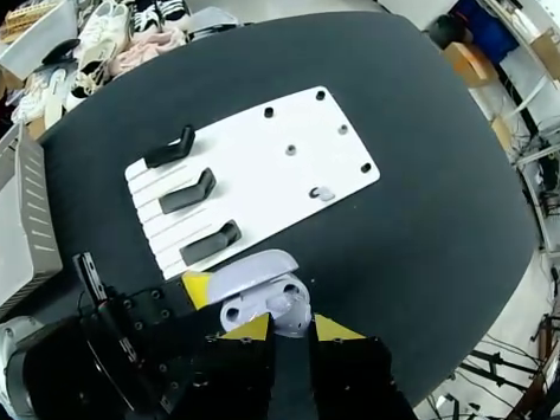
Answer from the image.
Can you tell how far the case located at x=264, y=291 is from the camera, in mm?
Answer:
Estimated at 115mm.
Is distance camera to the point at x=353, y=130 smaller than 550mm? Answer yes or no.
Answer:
yes
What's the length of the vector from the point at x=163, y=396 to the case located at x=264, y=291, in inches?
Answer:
Roughly 4.4in in a straight line.
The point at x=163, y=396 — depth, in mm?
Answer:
The depth is 119mm.
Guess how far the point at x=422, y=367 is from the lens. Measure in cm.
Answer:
Looks like 28.0cm.
